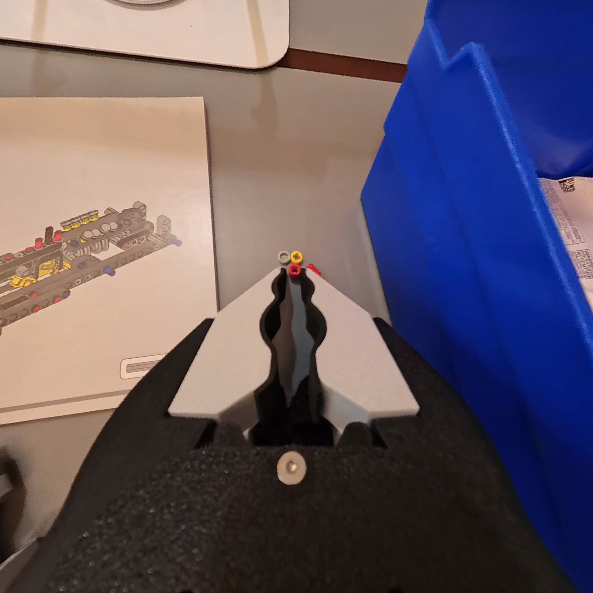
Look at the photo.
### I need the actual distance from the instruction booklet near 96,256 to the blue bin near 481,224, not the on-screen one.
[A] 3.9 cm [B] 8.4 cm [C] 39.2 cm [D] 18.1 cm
[D]

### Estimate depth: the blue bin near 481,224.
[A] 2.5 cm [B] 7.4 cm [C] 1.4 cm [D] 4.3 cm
[B]

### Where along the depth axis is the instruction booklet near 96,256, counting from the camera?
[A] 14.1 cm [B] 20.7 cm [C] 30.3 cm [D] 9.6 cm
[A]

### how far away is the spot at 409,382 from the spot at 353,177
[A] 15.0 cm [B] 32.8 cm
[A]

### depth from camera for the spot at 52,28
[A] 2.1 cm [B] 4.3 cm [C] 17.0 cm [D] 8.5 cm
[C]

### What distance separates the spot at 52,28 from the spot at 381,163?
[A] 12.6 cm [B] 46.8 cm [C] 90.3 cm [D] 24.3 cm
[D]

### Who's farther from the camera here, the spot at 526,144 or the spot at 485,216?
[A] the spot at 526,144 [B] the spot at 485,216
[A]

